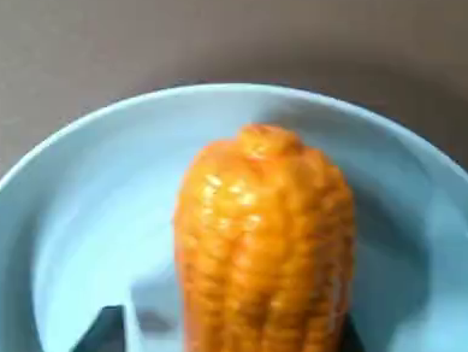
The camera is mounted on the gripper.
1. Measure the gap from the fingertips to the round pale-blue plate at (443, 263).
approx. 72 millimetres
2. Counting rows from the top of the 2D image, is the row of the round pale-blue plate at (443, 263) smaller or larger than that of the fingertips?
smaller
